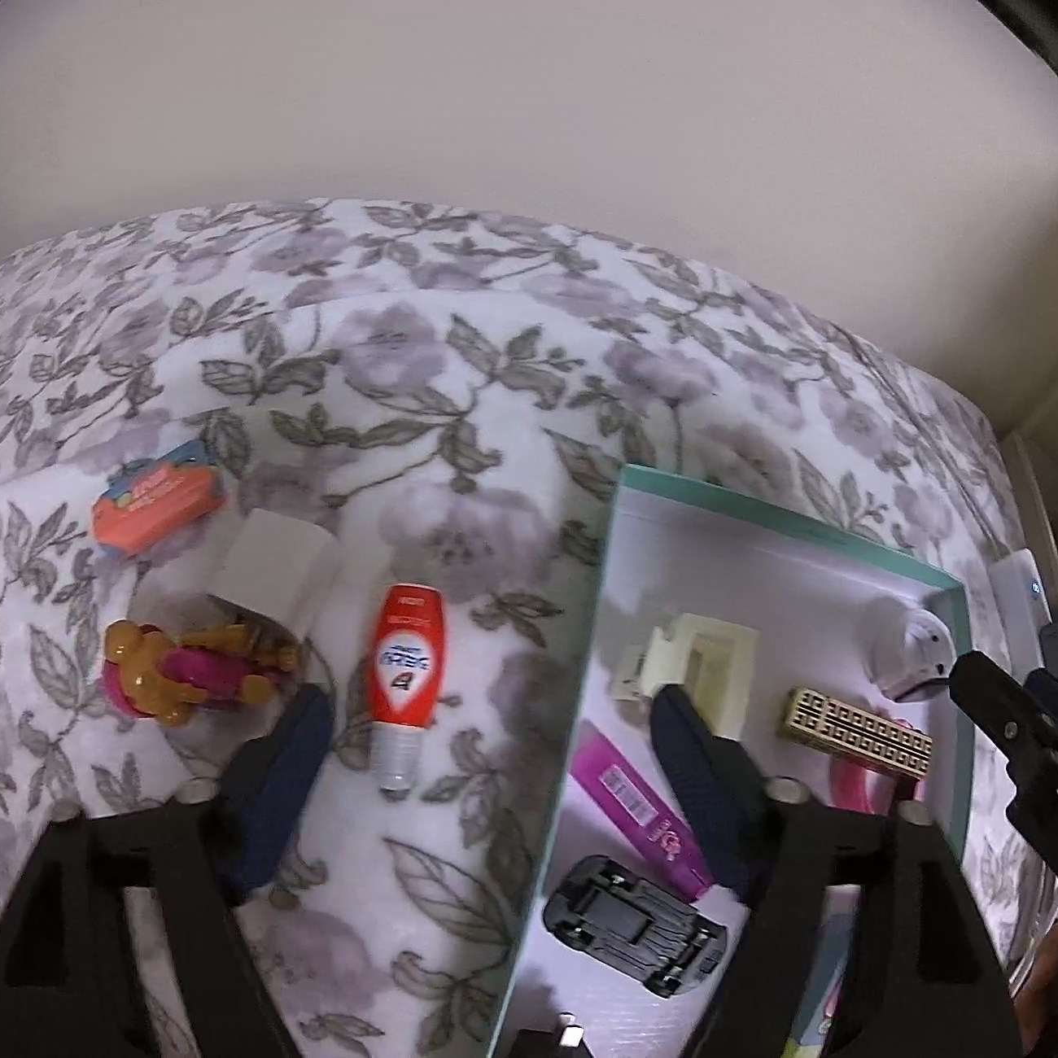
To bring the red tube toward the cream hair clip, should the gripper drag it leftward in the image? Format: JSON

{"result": "no"}

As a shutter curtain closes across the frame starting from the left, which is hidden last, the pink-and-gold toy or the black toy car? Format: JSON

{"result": "the black toy car"}

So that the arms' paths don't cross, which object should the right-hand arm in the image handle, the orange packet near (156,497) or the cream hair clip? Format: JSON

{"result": "the cream hair clip"}

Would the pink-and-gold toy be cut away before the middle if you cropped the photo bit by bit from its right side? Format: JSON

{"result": "no"}

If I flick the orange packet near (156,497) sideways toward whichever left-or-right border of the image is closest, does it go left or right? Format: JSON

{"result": "left"}

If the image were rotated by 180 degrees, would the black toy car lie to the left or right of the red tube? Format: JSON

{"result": "left"}

